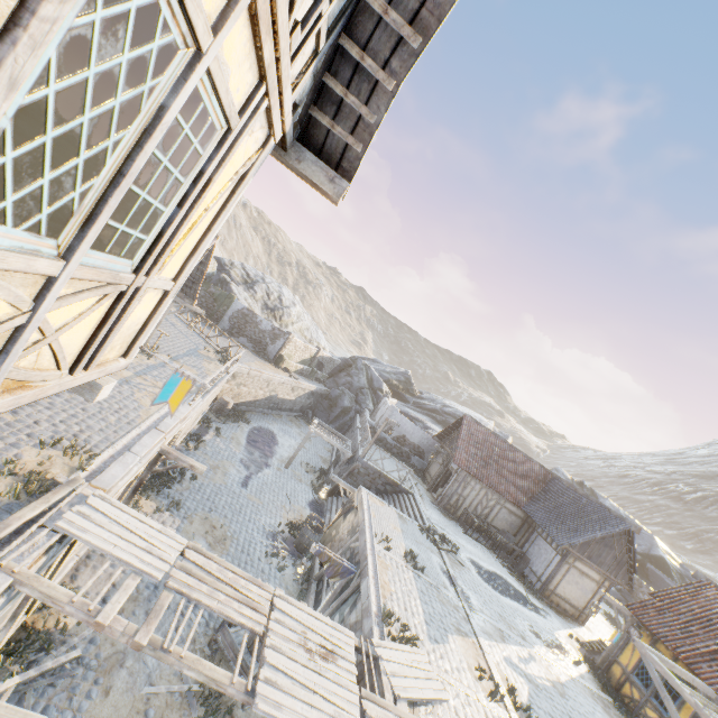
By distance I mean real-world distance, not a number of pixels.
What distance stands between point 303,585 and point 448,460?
14039 mm

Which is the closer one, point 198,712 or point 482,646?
point 198,712

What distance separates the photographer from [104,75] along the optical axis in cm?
152

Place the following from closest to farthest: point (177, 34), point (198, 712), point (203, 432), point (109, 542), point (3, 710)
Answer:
1. point (177, 34)
2. point (3, 710)
3. point (109, 542)
4. point (198, 712)
5. point (203, 432)

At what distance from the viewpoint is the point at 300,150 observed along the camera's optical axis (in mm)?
4207

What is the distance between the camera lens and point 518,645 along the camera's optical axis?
12.9 metres

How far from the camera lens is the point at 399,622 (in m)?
9.88

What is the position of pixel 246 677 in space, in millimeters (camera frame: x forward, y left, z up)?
(8336, 2618, -7385)

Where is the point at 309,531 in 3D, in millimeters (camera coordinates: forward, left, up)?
(15734, 2188, -7548)

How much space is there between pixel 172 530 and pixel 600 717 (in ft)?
49.8

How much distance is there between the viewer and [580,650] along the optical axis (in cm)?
1589

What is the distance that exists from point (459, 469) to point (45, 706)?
2098cm

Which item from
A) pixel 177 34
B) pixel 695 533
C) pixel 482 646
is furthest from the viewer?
pixel 695 533

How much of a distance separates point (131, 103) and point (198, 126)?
0.71 metres

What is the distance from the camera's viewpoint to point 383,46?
11.4 ft

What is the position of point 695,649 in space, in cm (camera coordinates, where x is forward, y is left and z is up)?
(1270, -1188, -1026)

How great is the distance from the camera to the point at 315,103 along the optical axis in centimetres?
398

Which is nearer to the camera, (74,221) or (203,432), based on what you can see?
(74,221)

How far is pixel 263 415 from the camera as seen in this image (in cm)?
2892

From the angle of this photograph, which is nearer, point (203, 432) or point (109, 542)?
point (109, 542)

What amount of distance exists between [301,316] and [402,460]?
2395 cm

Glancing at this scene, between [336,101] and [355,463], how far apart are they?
20.8 meters

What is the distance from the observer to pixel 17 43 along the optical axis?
1107 mm
